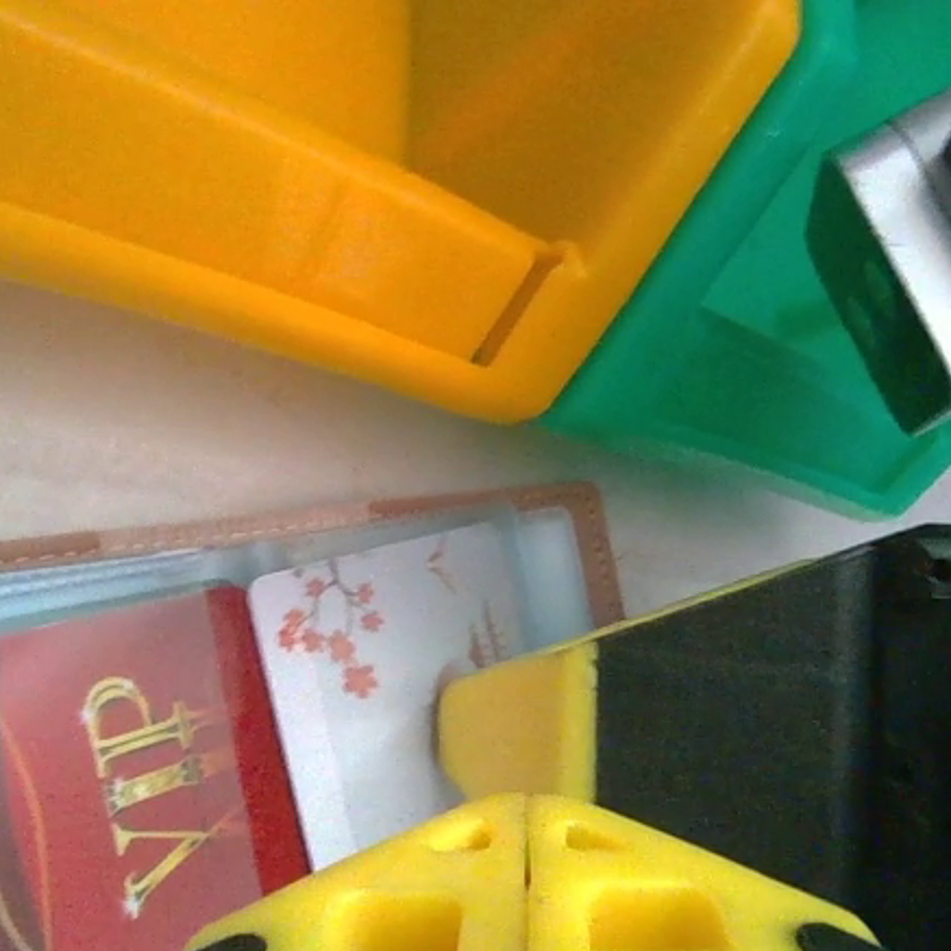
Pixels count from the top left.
Which side of the image would the pale blossom card at (364,630) move toward on its way to the red VIP card at (77,777), the left or the right? left
Could you check if the yellow bin at (416,196) is to the left or right of the red VIP card at (77,777) in this image? right
Which way in the image, up or down, should the robot move the red VIP card at (77,777) to put it at the yellow bin at (416,196)? up
which way does the pale blossom card at (364,630) move in the image to get to the red VIP card at (77,777), up or down? down
